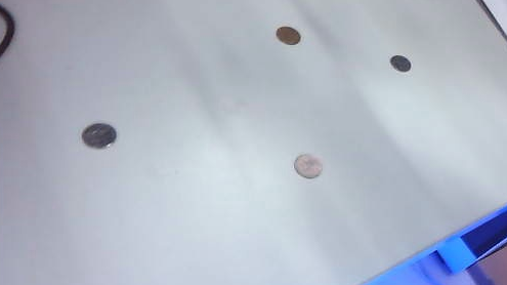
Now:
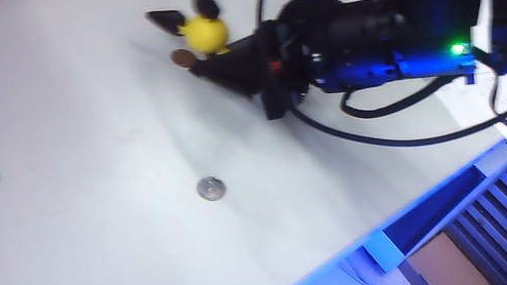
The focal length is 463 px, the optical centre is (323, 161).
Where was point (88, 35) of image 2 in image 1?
[200, 8]
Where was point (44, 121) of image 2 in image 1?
[158, 88]
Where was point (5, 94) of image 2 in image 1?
[124, 60]
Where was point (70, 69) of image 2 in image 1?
[182, 40]
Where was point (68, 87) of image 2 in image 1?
[180, 57]
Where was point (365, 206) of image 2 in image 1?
[461, 201]
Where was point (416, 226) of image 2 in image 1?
[492, 229]
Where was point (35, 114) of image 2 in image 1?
[150, 80]
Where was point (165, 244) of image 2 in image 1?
[262, 217]
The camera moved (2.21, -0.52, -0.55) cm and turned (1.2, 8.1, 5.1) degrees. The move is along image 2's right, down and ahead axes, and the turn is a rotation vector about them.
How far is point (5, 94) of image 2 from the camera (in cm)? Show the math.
In image 1: (124, 60)
Lens distortion: small
With the camera's turn undone = (124, 60) rotated by (-1.2, -8.1, -5.1) degrees = (33, 85)
Disparity in x = 33 - 5 = 28 px
Pixels from centre = 33 - 323 = -290 px
Depth = (focal length * move right - pixels from centre * move ahead) / disparity = (463 * 2.21 - (-290) * (-0.55)) / 28 = (1023.23 - 159.5) / 28 = 863.73 / 28 = 30.8 cm
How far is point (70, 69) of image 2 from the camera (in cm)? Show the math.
In image 1: (182, 40)
Lens distortion: small
With the camera's turn undone = (182, 40) rotated by (-1.2, -8.1, -5.1) degrees = (97, 60)
Disparity in x = 97 - 70 = 27 px
Pixels from centre = 97 - 323 = -226 px
Depth = (focal length * move right - pixels from centre * move ahead) / disparity = (463 * 2.21 - (-226) * (-0.55)) / 27 = (1023.23 - 124.3) / 27 = 898.93 / 27 = 33.3 cm
